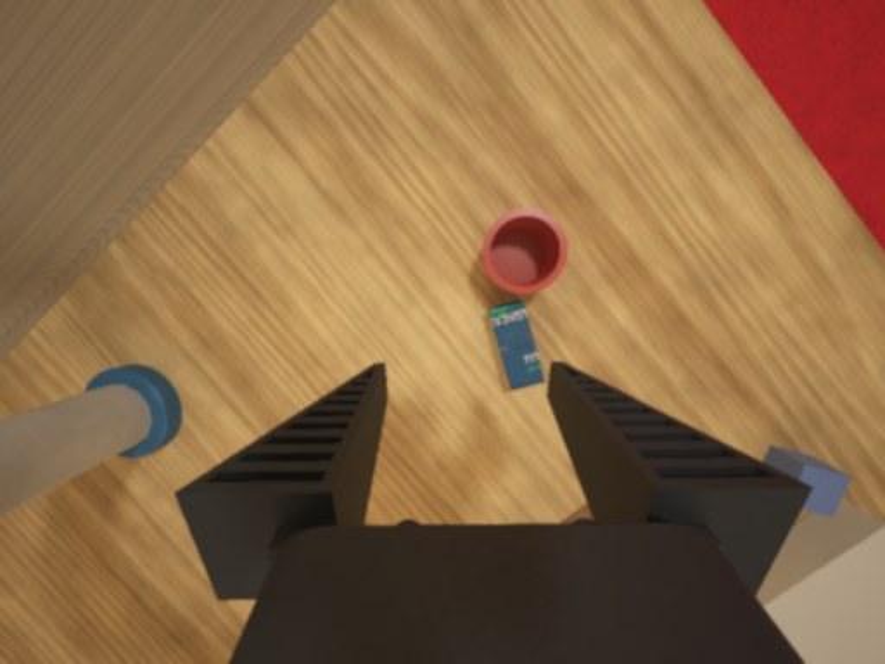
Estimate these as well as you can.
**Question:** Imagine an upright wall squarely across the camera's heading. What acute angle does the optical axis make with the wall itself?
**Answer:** approximately 10°

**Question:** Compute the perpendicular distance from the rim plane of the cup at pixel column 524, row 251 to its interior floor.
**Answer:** approximately 2.0 inches

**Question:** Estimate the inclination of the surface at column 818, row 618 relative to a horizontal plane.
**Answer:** approximately 0°

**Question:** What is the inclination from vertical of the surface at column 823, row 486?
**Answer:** approximately 90°

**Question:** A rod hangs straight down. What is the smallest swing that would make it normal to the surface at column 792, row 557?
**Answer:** approximately 90°

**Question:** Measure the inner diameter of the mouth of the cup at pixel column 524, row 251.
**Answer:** approximately 1.9 inches

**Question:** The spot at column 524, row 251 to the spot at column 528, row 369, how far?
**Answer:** approximately 3.8 inches

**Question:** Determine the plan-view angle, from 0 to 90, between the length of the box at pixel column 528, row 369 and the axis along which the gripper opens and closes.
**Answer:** approximately 74°

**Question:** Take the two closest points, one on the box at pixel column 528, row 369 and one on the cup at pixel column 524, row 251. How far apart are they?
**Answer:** approximately 0.3 inches

